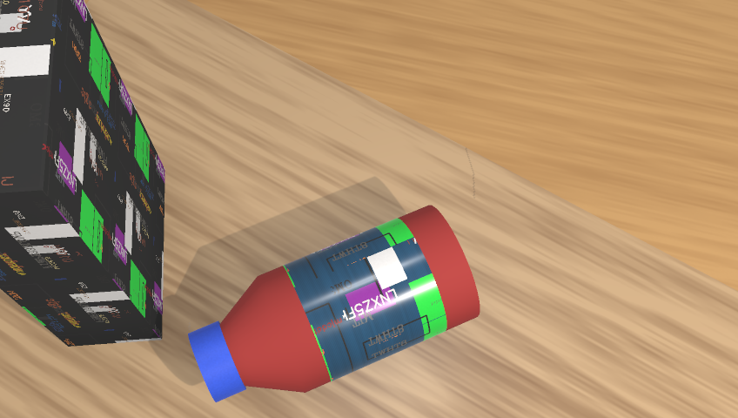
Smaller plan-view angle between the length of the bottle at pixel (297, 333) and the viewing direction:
67 deg
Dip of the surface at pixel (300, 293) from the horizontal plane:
10 deg
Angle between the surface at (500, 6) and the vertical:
90 deg
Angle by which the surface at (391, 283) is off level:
14 deg
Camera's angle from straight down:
24 deg
